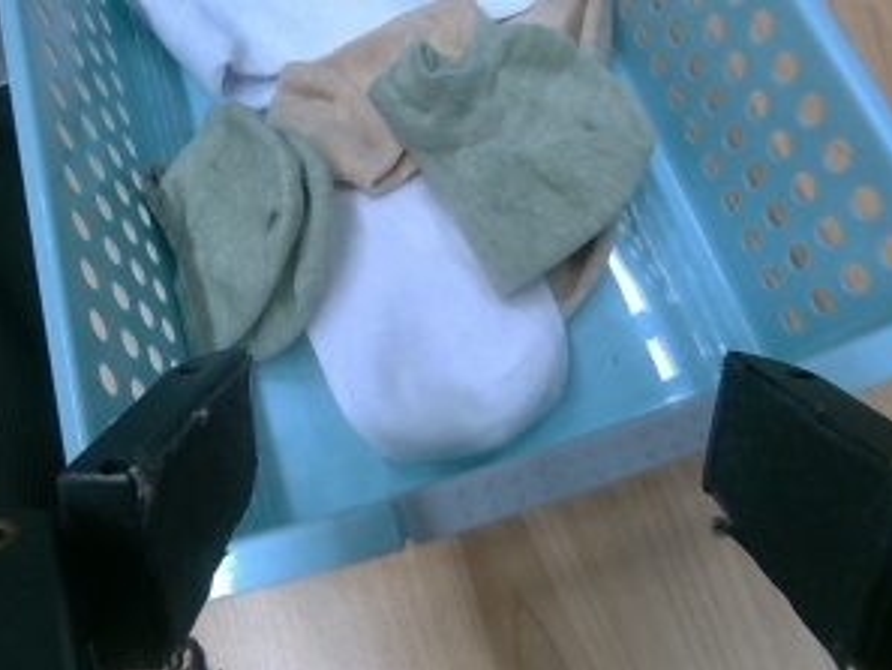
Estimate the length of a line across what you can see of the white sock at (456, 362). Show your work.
Actual span ≈ 8.0 cm
Opposite edges: (339, 262), (529, 424)
Span in the image = √((529 - 339)² + (424 - 262)²) = 250 px
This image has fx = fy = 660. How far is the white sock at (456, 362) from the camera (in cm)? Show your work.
Distance = focal length × actual span / span in the image = 660 × 8.0 / 250 = 21.1 cm
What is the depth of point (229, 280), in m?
0.206
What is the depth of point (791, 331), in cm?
20.8
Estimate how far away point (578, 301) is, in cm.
22.2
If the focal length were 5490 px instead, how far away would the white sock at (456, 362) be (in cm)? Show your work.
Distance = focal length × actual span / span in the image = 5490 × 8.0 / 250 = 175.7 cm
